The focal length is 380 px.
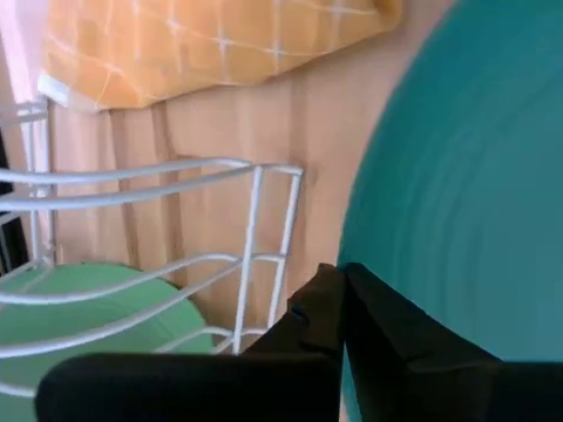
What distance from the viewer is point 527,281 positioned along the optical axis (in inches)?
4.62

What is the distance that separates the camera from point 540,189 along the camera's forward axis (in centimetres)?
11.6

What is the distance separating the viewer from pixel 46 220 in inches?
15.11

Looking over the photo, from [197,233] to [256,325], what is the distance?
92 mm

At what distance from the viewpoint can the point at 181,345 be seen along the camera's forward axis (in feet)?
1.061

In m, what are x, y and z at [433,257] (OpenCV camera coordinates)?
(0.047, 0.014, 0.116)

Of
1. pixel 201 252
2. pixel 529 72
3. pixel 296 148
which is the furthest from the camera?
pixel 201 252

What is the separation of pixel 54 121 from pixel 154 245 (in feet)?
0.471

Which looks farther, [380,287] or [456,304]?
[456,304]

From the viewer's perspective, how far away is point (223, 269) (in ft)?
1.033

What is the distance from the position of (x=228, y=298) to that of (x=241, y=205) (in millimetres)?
85

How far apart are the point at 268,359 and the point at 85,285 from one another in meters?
0.363

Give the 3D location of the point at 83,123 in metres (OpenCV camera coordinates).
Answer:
(-0.171, -0.076, 0.334)

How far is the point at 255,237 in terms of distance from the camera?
30.0cm

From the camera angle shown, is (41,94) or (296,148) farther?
(41,94)

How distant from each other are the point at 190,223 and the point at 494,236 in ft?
0.813

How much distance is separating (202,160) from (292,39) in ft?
0.406

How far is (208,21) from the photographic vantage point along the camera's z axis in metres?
0.207

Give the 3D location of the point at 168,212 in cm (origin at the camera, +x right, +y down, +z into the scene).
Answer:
(-9.6, 0.2, 32.5)

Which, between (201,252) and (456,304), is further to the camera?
(201,252)

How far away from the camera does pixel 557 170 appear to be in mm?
116

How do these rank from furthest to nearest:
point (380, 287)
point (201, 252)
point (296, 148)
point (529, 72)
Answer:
point (201, 252)
point (296, 148)
point (529, 72)
point (380, 287)

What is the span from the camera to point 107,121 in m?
0.324
